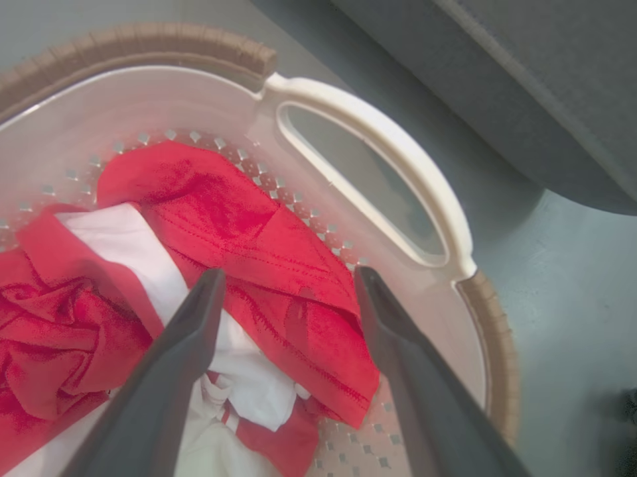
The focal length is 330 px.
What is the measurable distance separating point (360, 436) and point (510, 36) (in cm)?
24.2

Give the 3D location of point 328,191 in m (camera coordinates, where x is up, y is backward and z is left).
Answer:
(0.020, -0.140, -0.004)

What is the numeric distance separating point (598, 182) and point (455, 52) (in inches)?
5.44

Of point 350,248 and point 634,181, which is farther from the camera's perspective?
point 634,181

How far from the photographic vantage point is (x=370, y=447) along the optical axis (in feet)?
0.490

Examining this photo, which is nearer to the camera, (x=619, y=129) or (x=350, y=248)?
(x=350, y=248)

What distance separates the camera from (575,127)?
0.218 meters

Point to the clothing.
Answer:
(243,224)

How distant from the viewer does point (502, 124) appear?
0.244 metres

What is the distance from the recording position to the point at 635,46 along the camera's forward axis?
0.171m

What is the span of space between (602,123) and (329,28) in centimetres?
22.7

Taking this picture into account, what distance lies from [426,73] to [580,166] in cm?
12.7

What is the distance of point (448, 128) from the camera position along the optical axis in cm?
32.6

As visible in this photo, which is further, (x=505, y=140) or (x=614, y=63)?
(x=505, y=140)

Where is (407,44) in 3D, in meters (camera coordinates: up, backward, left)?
(0.139, -0.239, -0.063)

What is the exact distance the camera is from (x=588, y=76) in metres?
0.193

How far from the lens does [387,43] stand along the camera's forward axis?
246mm

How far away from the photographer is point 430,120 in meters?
0.327
